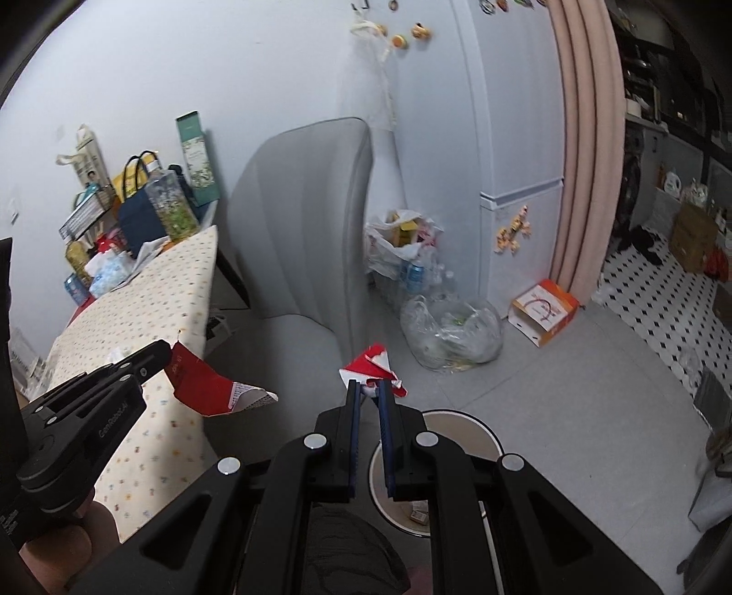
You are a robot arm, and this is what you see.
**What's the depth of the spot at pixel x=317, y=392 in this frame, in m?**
The depth is 0.557 meters.

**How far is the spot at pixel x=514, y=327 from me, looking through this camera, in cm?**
It's 108.0 centimeters away.

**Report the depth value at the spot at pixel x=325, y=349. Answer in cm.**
Somewhere near 63.7 centimeters.

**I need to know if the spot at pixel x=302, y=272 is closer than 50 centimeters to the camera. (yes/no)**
no

